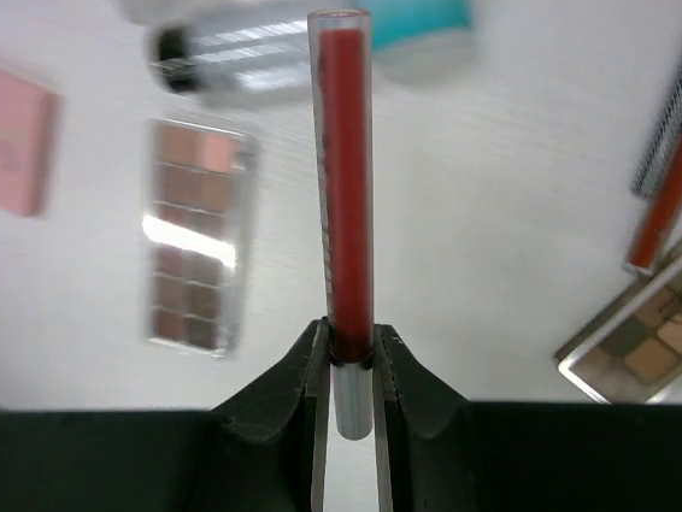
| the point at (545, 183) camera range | 219 millimeters |
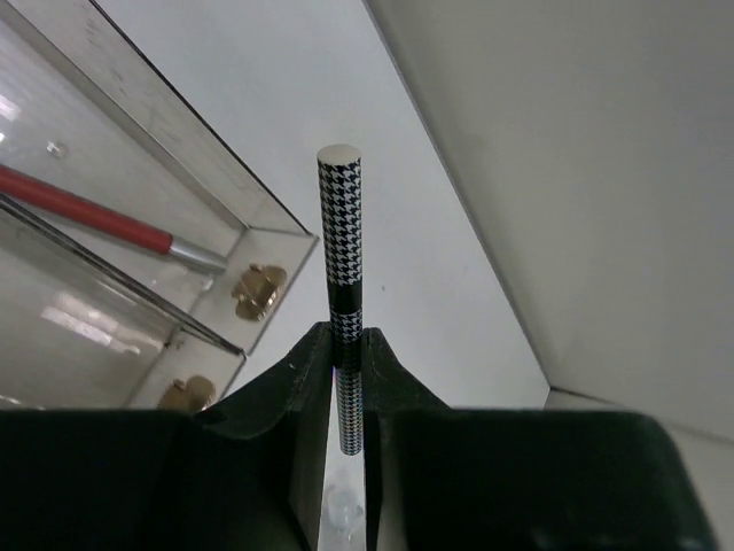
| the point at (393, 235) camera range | 423 millimeters |
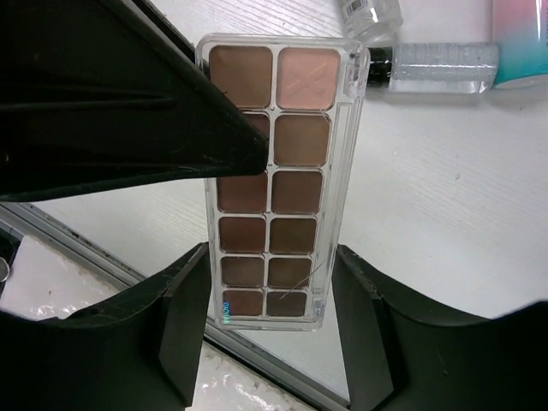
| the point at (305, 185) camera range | 123 millimeters |
